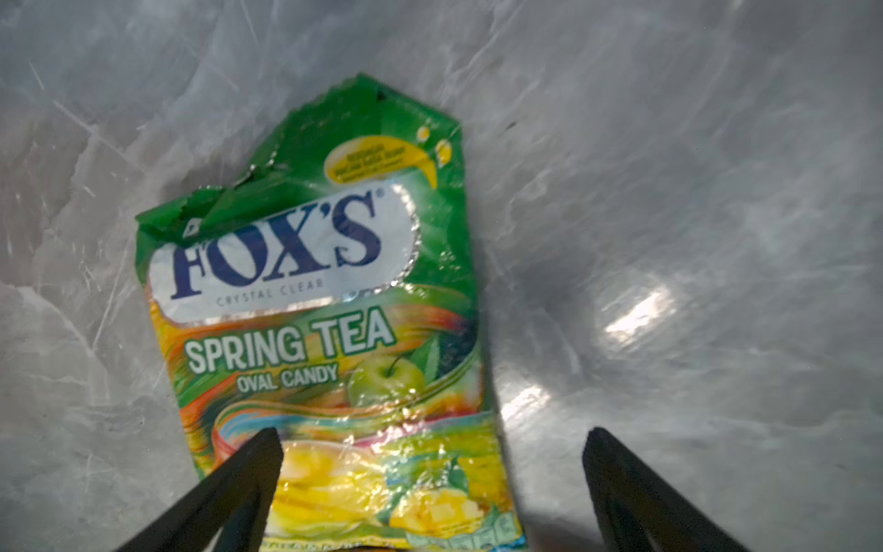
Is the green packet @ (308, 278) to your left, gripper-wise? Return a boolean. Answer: true
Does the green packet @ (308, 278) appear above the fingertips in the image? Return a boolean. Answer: true
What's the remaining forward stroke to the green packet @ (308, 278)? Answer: 2.1 cm
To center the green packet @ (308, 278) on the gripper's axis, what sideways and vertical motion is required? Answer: left: 3.6 cm and up: 4.2 cm
